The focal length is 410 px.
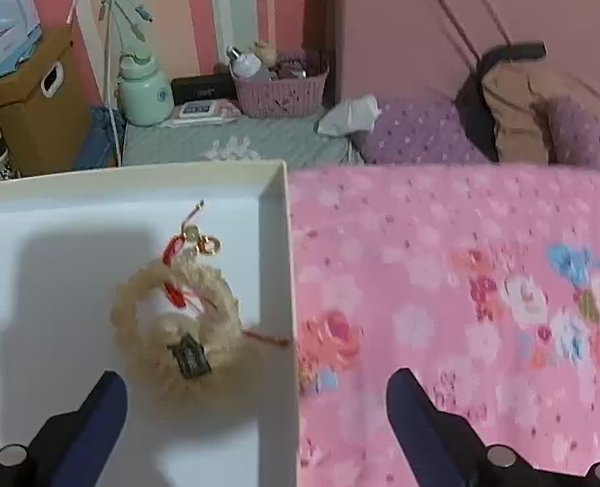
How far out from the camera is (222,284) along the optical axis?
0.201 meters

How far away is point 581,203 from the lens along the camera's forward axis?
0.991 feet

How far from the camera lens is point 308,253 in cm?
25.4

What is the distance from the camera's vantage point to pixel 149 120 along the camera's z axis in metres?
0.807

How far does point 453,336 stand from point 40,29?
0.869 meters

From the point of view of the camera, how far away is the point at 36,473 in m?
0.058

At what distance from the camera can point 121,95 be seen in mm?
769

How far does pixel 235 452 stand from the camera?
182 millimetres

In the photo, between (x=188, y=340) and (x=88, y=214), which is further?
(x=88, y=214)

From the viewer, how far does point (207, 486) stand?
0.171 meters

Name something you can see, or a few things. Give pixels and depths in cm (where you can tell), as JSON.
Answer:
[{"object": "red cord charm", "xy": [195, 239]}, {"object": "cream bead bracelet", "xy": [174, 385]}, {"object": "pink floral bedspread", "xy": [519, 332], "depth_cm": 21.7}, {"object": "bedside shelf", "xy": [176, 145], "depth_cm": 77.6}]

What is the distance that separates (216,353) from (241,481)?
0.217 ft

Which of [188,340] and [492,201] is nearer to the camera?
[188,340]

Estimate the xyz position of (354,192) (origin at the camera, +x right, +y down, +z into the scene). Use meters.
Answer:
(0.038, -0.036, 0.284)

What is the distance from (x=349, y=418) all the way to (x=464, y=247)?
0.134 m

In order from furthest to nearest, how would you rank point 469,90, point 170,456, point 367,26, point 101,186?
point 469,90 → point 367,26 → point 101,186 → point 170,456

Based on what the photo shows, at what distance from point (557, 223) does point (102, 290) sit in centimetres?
33.5

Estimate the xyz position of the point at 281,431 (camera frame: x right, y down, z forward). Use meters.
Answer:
(-0.007, 0.093, 0.187)
